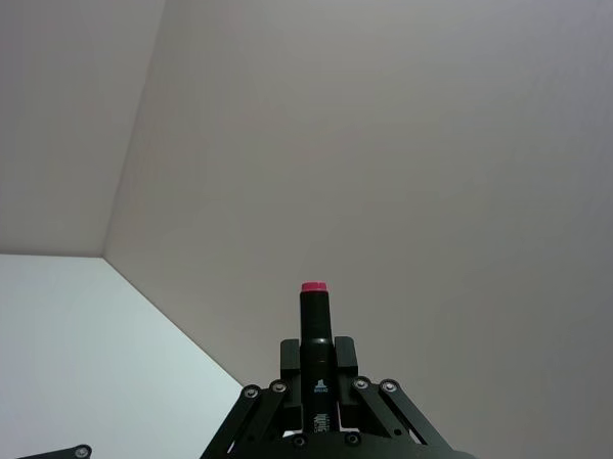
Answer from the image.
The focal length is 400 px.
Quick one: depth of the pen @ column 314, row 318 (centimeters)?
approx. 16.0 centimeters
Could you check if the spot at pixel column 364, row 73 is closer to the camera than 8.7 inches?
no
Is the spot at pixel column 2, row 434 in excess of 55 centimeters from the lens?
no
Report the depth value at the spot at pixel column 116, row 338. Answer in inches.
approx. 20.1 inches
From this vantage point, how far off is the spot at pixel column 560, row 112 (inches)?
approx. 12.3 inches
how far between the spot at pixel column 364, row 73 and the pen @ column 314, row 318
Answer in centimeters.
approx. 33.9 centimeters
